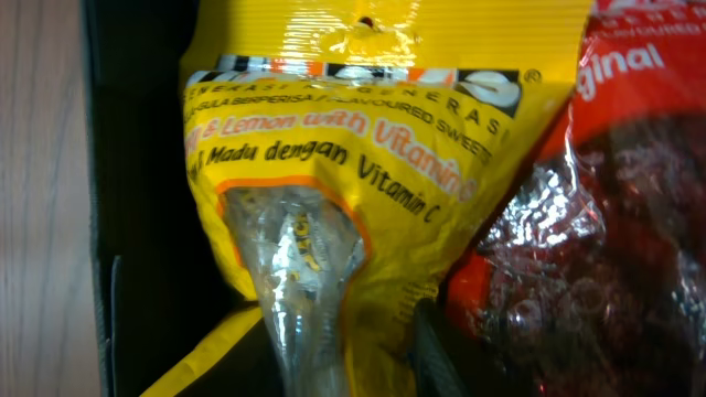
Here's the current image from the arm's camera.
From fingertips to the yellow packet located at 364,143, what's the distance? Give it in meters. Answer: about 0.053 meters
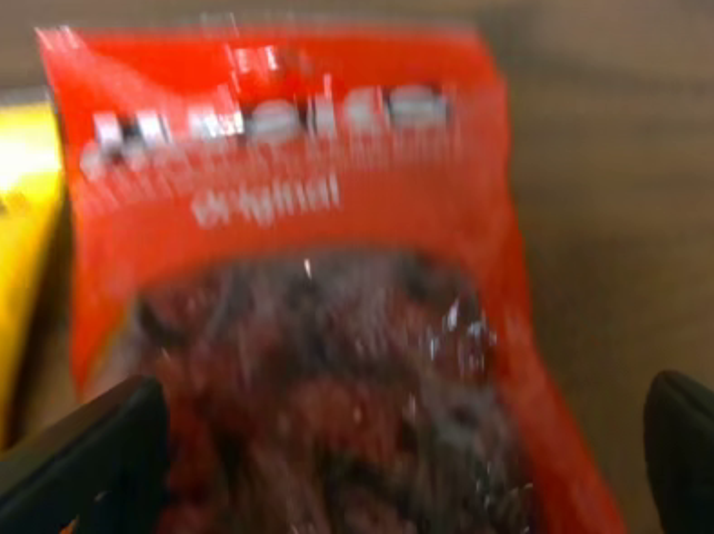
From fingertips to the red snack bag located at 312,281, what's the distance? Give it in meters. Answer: about 0.032 meters
